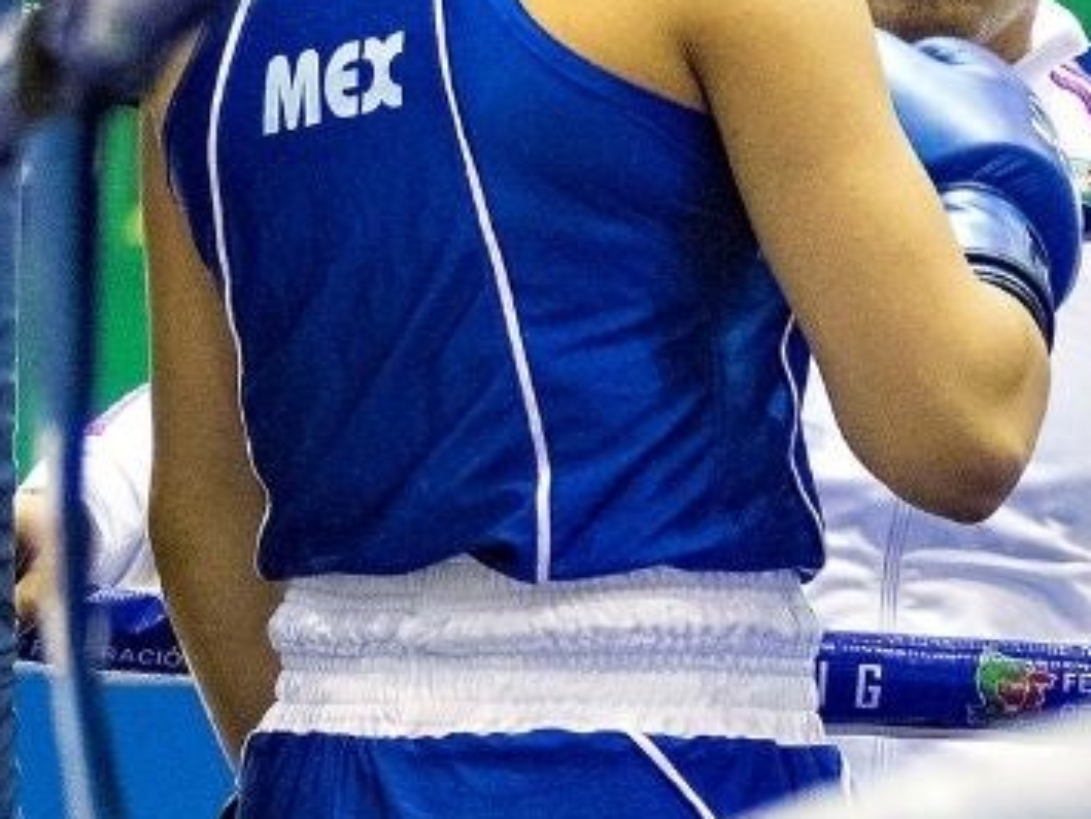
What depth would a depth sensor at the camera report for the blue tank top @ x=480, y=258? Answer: 257 cm, roughly.
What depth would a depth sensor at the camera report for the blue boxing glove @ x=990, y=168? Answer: 267 cm, roughly.
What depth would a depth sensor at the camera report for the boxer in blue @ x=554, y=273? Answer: 257 cm, roughly.
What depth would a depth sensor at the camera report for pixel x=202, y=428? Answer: 282 cm, roughly.
